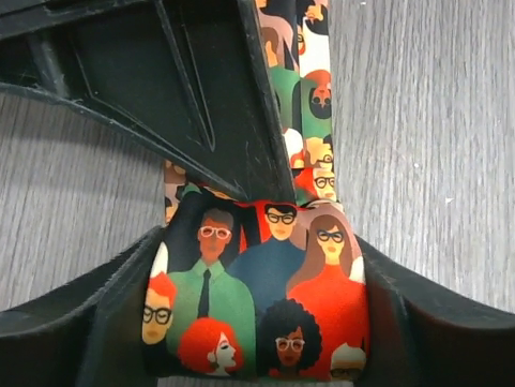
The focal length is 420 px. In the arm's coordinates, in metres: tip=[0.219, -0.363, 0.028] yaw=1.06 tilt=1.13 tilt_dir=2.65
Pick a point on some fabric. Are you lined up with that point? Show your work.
Fabric: pixel (276, 312)
Where the gripper would land if it went straight down: (255, 240)
Offset right in the picture: about 0.007 m
Offset up in the picture: about -0.023 m
Picture right, in the arm's axes = (cos(yaw), sin(yaw)) = (cos(1.06), sin(1.06)) = (0.489, 0.872)
Picture up, in the arm's axes = (-sin(yaw), cos(yaw)) = (-0.872, 0.489)
Move = offset right * picture right + offset up * picture up = 0.007 * (0.489, 0.872) + (-0.023) * (-0.872, 0.489) = (0.023, -0.005) m
Target = tip + move = (0.219, -0.363) + (0.023, -0.005) = (0.242, -0.368) m
Length of the move = sqrt(0.023^2 + (-0.005)^2) = 0.024 m
Lined up (within 0.02 m)? 0.024 >= 0.02, so no
